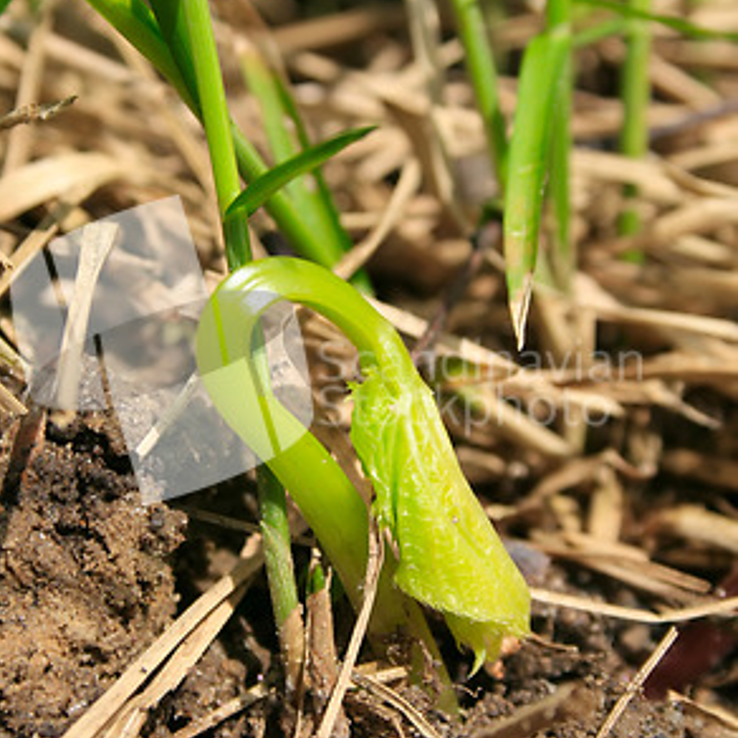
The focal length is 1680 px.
What's the distance between the green grass blade located at column 529, row 168 and the young plant sprout located at column 385, row 456 (cm)? about 4.6 centimetres
Need depth of the green grass blade located at column 529, row 168 from the camera. Use cm. about 21.4 centimetres
how far apart the spot at column 163, row 350 and the spot at column 104, row 433
Use cm. about 2.4 centimetres
